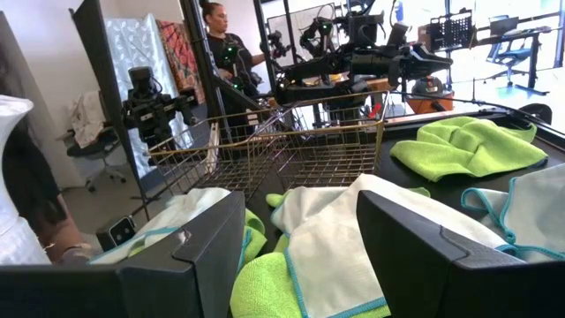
Guess how far the point at (488, 142) is from the lens. A rough figure will do. Don't use digits.
twenty inches
If you stretched a string from the point at (488, 142) straight to the point at (353, 26), how long would it be? A rough figure will do. Don't use digits.
fourteen inches
The point at (353, 26) nearer to the lens than the point at (450, 164)? Yes or no?
no
Work out how far the point at (371, 149) is from the camera's viewpoint. A rough figure will do. Don't use digits.
twenty-six inches
Calculate the distance from the point at (415, 173) to the point at (371, 149). A rough figure will do. Don't use digits.
six inches
Pick the farther one: the point at (29, 60) or the point at (544, 256).
the point at (29, 60)
Distance of the point at (415, 173) from camera < 45 inches? Yes or no?
yes
